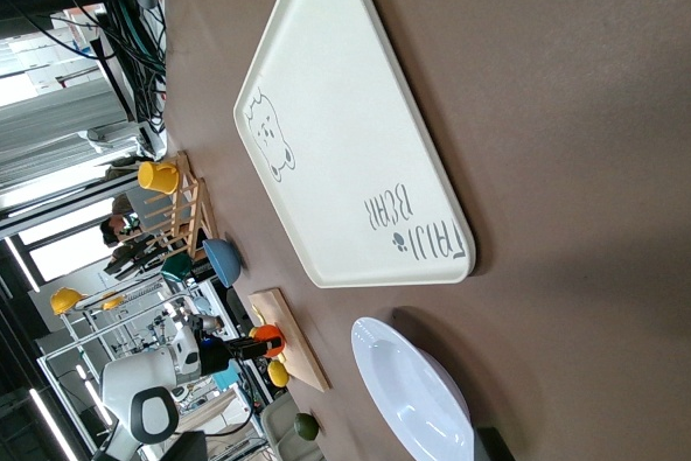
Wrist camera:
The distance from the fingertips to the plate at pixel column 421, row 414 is 15.4 inches.
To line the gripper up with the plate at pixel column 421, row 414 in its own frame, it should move 2.9 inches right and 6.0 inches down.
